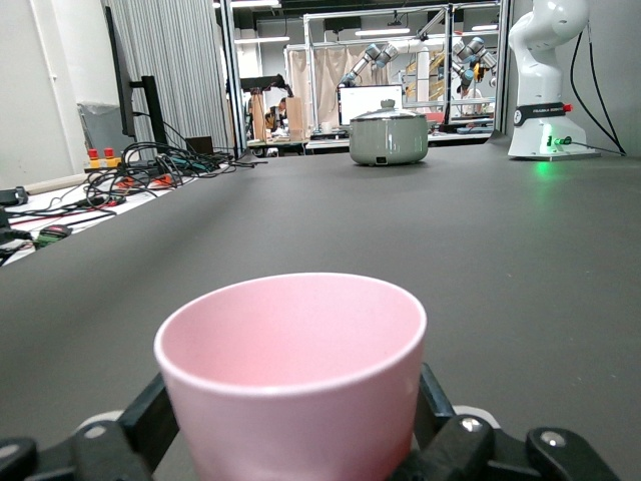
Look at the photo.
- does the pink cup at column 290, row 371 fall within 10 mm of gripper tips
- no
